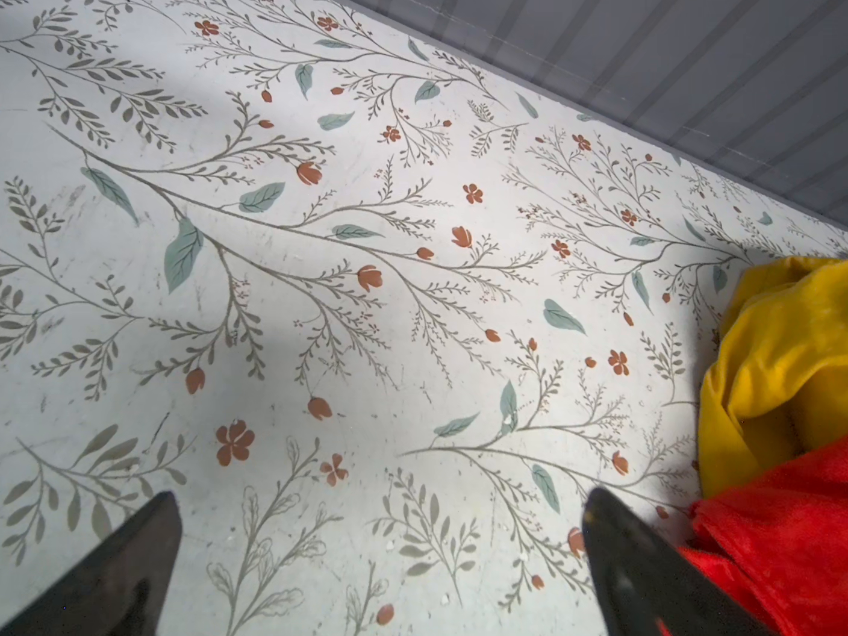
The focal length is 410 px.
Sliding the camera sideways to centre the big bright red garment @ 827,544, which way should it move, right or left? right
Which side should I shove the cloth @ 839,338 from, right or left, so it slides out of the frame across the closer side edge? left
